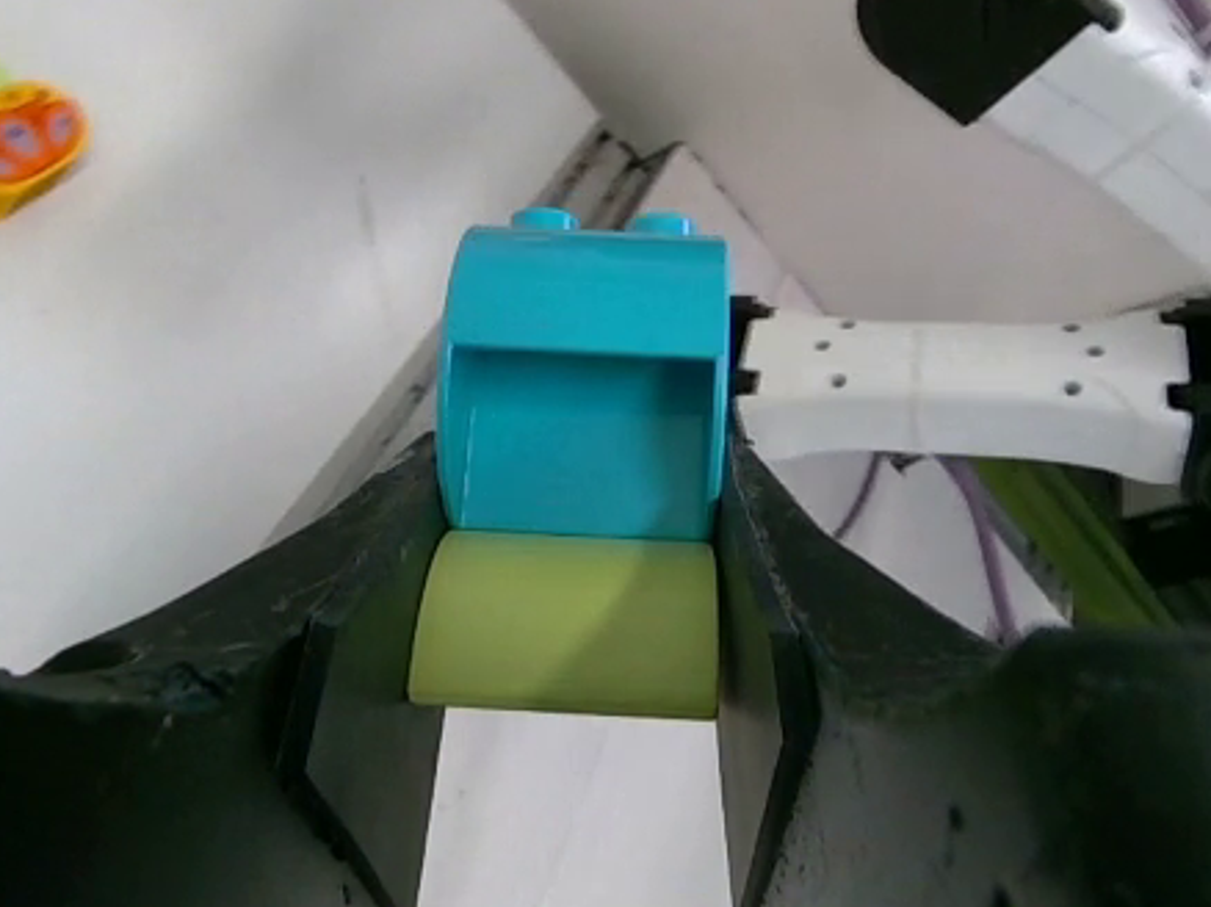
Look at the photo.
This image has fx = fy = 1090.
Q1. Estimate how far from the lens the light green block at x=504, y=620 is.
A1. Approximately 0.117 metres

